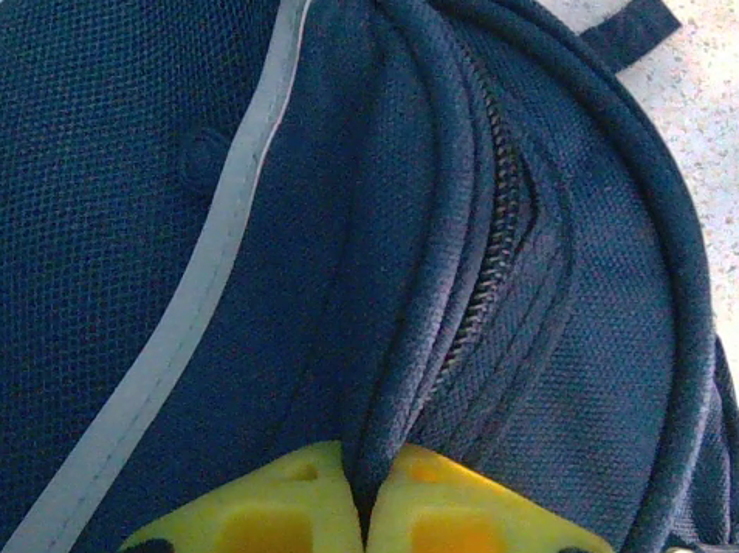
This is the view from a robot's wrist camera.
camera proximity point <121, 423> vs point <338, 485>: Point <338, 485>
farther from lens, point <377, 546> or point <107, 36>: Point <107, 36>
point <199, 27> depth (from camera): 12.8 cm
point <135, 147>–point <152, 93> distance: 1.3 cm
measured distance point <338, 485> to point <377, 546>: 1.4 cm
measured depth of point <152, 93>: 12.9 cm
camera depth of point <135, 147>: 12.6 cm
